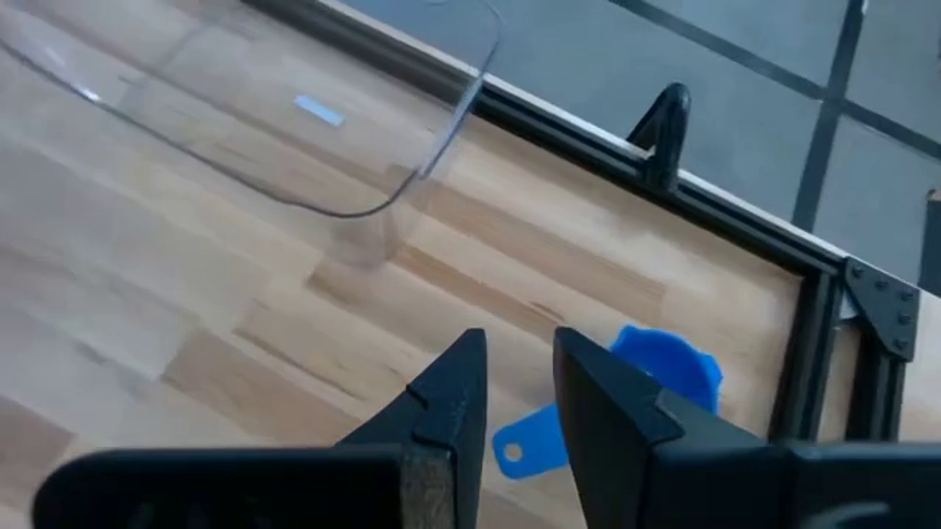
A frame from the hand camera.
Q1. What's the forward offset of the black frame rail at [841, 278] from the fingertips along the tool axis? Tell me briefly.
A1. 9.4 inches more.

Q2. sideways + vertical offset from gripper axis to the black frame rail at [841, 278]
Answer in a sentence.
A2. Move the gripper 10.5 inches to the right and 3.1 inches down.

